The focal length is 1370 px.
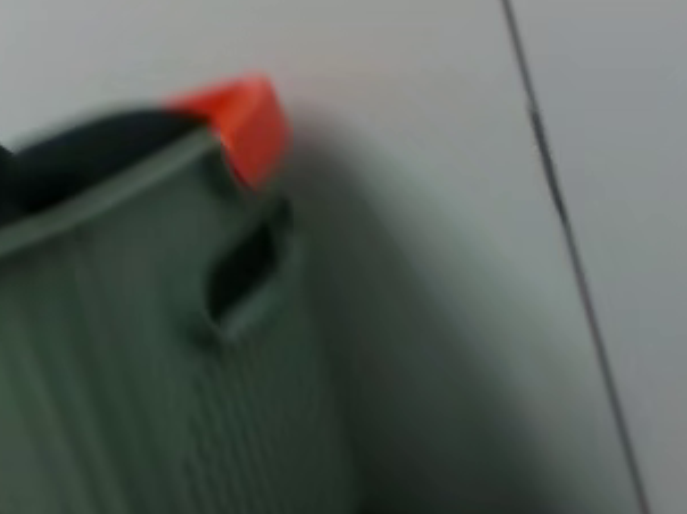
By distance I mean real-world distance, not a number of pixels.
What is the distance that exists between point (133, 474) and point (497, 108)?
0.718 ft

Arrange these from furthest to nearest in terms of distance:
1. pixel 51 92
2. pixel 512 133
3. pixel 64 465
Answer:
pixel 51 92, pixel 512 133, pixel 64 465

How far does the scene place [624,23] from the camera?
523 mm

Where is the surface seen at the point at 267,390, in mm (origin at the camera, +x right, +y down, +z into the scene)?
(-30, 53, 548)

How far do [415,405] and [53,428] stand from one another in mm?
264

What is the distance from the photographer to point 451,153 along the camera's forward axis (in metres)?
0.598

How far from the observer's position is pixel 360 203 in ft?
2.105

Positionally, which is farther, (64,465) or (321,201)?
(321,201)

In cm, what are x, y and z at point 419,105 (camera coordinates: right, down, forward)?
(3.2, -6.5, 59.8)

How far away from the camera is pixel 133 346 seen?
464 mm

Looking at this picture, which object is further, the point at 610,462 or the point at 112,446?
the point at 610,462

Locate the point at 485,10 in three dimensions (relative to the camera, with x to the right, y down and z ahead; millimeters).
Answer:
(56, -98, 559)

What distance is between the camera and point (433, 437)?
67.6 centimetres

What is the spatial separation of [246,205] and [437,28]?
11.6 cm

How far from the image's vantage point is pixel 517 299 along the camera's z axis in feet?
1.991

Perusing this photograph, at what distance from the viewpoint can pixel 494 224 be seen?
0.598 metres

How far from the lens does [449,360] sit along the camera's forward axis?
64.8cm

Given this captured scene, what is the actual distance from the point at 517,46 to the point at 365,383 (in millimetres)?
205

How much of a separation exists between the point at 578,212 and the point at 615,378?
0.077m

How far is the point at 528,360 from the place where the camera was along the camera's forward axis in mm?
619

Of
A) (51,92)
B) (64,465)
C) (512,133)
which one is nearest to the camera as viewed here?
(64,465)

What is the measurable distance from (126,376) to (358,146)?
20.7 centimetres

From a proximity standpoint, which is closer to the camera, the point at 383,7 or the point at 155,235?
the point at 155,235
